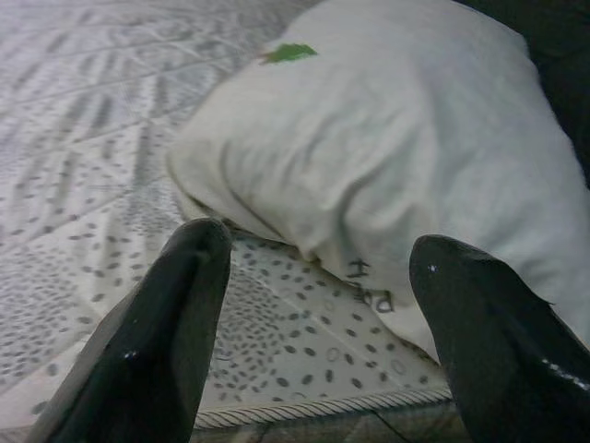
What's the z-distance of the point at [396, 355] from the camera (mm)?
274 mm.
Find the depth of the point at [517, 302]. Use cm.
6.6 cm.
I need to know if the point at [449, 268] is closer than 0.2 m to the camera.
Yes.
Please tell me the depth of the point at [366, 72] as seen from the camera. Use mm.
272 mm.
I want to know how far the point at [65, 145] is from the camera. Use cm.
37.4 cm.
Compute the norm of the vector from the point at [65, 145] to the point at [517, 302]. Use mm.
420 mm.
